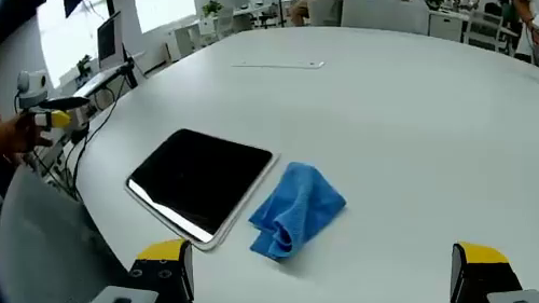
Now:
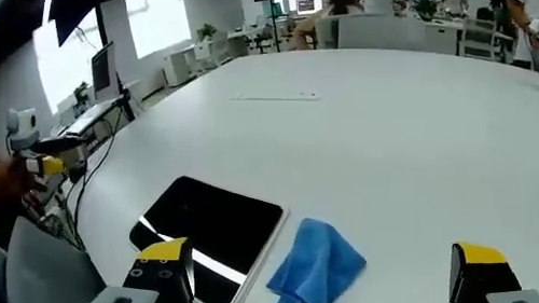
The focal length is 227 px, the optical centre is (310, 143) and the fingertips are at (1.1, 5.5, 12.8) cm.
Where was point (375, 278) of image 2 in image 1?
[354, 220]
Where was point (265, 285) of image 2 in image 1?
[247, 219]
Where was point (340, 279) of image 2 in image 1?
[317, 215]
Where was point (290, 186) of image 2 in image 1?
[285, 139]
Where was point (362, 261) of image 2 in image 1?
[343, 202]
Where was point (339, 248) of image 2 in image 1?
[320, 188]
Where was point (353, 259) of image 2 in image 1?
[333, 198]
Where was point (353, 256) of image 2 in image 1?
[333, 196]
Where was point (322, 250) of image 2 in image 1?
[303, 188]
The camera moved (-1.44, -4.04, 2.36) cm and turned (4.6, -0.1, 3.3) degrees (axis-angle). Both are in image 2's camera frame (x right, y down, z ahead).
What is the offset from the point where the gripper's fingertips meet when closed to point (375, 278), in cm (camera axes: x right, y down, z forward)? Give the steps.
Same point in image 1: (354, 220)
Lens distortion: too large to triangulate
Depth ≈ 19.2 cm
Right of the camera ≈ 6.6 cm
Down from the camera ≈ 13.6 cm
From the fingertips = (right, down, depth) − fingertips = (6.6, 13.6, 19.2) − (1.1, 5.5, 12.8) = (5.5, 8.1, 6.4) cm
Would the fingertips close on that exact spot? no
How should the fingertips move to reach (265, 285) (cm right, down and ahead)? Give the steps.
Same point in image 1: (247, 219)
Lens distortion: too large to triangulate
Depth ≈ 19.4 cm
Right of the camera ≈ -4.5 cm
Down from the camera ≈ 14.3 cm
From the fingertips = (right, down, depth) − fingertips = (-4.5, 14.3, 19.4) − (1.1, 5.5, 12.8) = (-5.6, 8.8, 6.6) cm
Would the fingertips close on that exact spot? no
